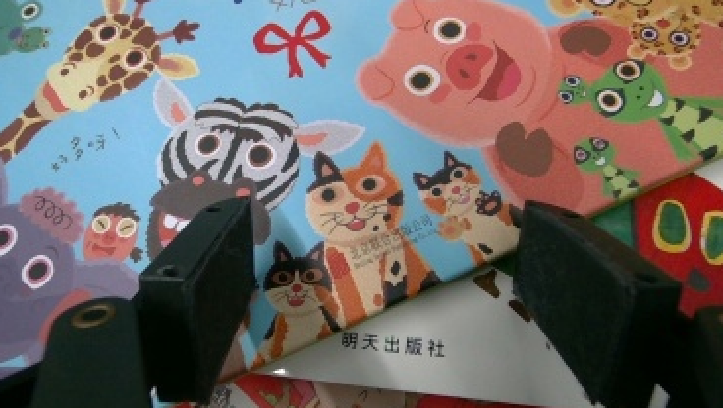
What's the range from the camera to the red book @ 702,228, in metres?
0.121 metres

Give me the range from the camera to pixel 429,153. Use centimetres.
12.3 centimetres

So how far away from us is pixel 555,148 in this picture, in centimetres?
11.9 centimetres

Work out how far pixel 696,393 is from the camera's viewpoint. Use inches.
2.4 inches

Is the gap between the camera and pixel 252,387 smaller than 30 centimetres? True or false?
True

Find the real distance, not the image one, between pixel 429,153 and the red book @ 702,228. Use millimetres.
78 millimetres

